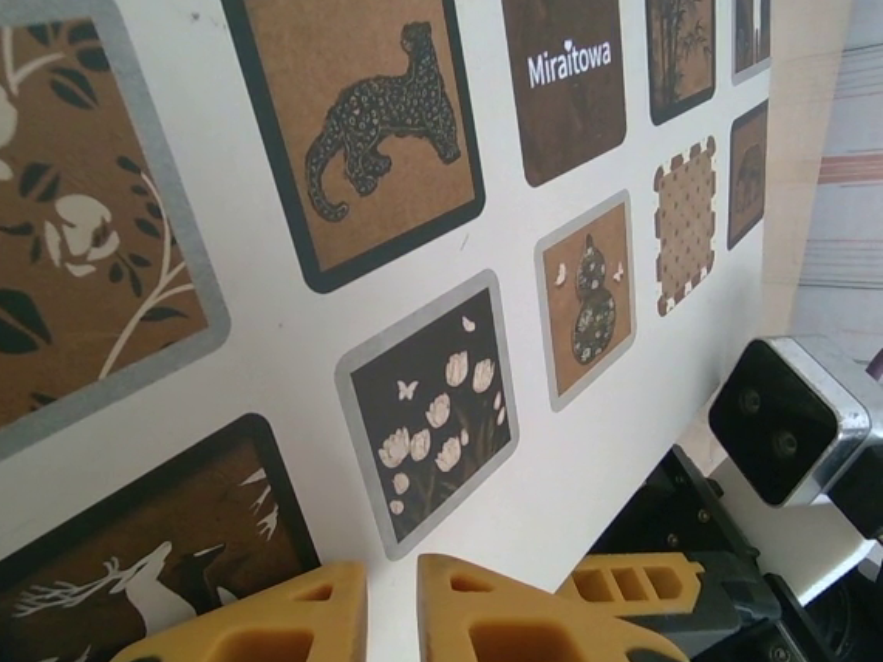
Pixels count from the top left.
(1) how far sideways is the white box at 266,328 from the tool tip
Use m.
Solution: 0.015 to the left
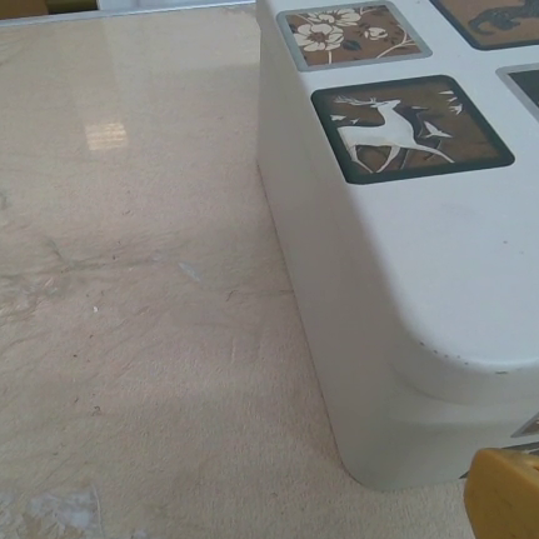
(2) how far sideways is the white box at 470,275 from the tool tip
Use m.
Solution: 0.048 to the right
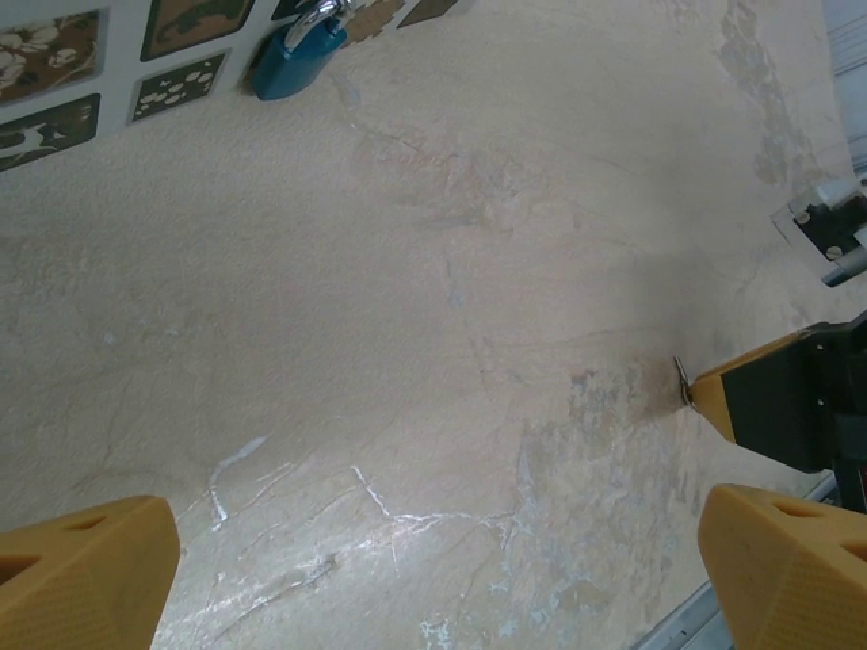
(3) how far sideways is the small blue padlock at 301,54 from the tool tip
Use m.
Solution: 0.038 to the left
